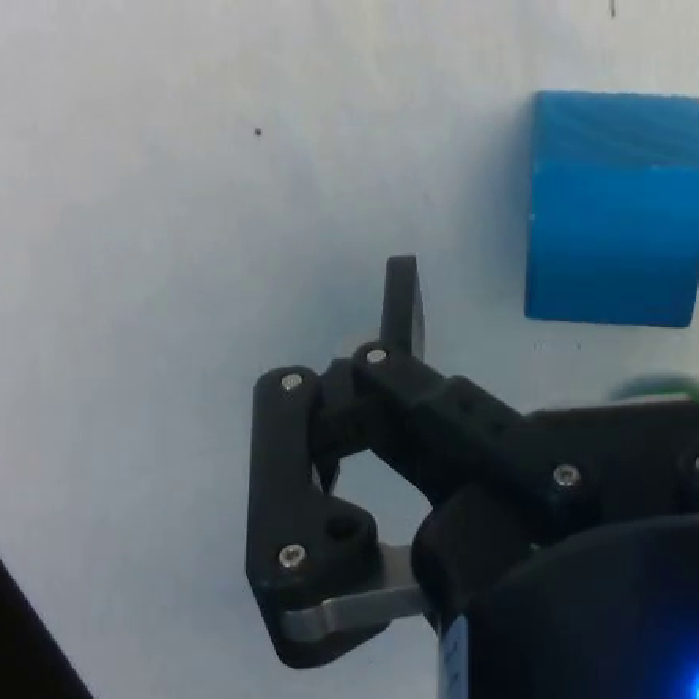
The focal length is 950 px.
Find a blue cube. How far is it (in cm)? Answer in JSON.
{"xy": [624, 164], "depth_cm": 25.0}
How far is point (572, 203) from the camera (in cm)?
25.5
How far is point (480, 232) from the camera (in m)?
0.318
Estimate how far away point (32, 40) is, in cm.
28.7
